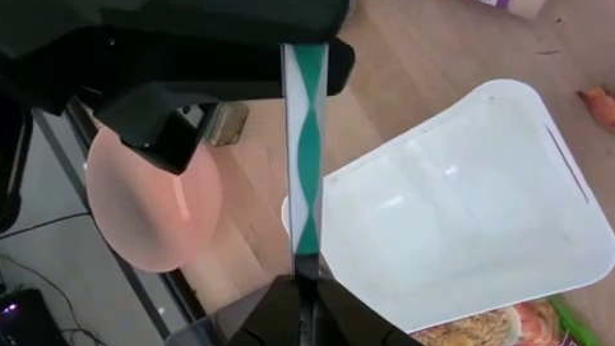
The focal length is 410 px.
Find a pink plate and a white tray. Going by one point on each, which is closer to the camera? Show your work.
Pink plate: pixel (156, 193), depth ≈ 50.9 cm
White tray: pixel (462, 213), depth ≈ 34.7 cm
Depths: 34.7 < 50.9
Closer: white tray
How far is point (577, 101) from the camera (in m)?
0.292
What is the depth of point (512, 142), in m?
0.316
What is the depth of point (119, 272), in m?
1.991
